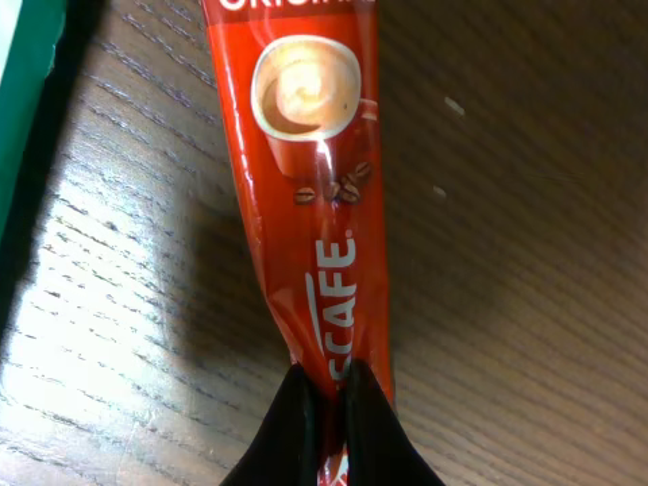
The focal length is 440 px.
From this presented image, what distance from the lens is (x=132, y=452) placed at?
0.332 feet

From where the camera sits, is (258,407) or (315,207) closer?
(315,207)

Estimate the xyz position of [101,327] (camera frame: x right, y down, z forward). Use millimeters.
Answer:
(-46, 18, 91)

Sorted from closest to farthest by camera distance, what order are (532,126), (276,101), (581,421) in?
(276,101) < (532,126) < (581,421)

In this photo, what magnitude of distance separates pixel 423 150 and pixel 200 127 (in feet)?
0.148

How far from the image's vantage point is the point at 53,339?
9.0 cm

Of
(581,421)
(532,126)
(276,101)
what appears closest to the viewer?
(276,101)

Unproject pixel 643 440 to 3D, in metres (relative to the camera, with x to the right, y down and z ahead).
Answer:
(0.096, 0.059, 0.131)

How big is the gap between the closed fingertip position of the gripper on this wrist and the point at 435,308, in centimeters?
3.4

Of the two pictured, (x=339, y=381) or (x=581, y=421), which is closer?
(x=339, y=381)

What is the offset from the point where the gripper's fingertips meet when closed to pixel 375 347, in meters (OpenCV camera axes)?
(0.012, -0.011, 0.003)

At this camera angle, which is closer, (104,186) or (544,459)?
(104,186)

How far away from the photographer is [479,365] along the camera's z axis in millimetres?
112

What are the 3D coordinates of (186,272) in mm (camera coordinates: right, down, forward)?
(-28, 6, 90)

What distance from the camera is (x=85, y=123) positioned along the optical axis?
79 millimetres

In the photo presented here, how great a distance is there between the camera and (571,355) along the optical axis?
0.116 meters

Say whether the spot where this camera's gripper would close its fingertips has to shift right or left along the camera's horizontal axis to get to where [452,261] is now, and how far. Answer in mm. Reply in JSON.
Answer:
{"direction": "right", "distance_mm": 30}

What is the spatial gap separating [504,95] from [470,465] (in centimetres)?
9.7

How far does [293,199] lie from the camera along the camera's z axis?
7.8cm

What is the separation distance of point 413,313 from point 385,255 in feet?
0.061

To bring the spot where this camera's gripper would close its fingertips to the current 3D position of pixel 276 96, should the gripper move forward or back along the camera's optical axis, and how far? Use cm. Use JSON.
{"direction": "back", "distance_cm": 2.2}

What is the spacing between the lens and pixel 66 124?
78 mm

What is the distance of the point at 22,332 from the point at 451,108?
0.099 meters

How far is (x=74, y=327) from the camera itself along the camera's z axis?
90mm

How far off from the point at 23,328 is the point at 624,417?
0.515 feet

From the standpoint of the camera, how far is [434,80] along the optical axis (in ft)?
0.289

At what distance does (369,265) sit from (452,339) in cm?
3.6
